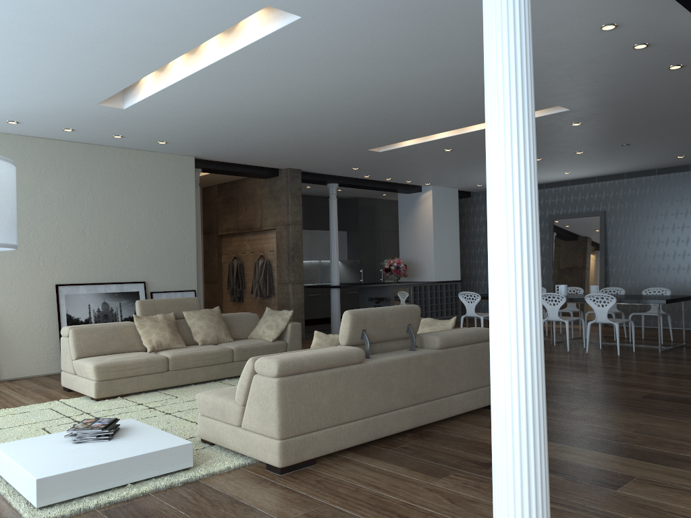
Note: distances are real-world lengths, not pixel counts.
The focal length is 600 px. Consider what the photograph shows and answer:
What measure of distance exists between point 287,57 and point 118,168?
4.23 metres

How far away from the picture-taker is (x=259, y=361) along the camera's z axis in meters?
3.76

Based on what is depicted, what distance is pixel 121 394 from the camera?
5953mm

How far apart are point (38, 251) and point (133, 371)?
258cm

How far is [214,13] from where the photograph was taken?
13.3 ft

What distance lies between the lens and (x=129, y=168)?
27.3 ft

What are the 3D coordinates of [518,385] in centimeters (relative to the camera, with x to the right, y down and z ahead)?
(56, 41, 194)

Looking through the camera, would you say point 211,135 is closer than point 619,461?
No

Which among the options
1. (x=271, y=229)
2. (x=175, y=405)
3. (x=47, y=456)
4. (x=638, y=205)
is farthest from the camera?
(x=638, y=205)

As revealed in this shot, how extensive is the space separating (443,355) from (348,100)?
116 inches

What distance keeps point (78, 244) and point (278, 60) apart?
4330 mm

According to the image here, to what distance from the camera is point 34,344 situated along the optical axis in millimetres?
7426

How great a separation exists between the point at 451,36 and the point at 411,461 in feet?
10.2

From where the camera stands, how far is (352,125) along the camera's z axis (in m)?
7.33

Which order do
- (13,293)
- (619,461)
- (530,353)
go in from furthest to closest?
(13,293)
(619,461)
(530,353)

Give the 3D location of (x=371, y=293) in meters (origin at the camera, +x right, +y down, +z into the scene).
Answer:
(0.54, 0.72, 12.33)

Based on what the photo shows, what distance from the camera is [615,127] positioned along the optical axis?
7.78m

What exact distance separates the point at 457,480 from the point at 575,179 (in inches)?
405

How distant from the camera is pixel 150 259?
27.9 feet

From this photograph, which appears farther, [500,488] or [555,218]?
[555,218]

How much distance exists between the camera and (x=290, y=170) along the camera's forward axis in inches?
403

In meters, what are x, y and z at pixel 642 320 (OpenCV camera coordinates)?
(4.78, 0.99, 9.61)

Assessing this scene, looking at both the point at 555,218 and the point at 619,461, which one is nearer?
the point at 619,461
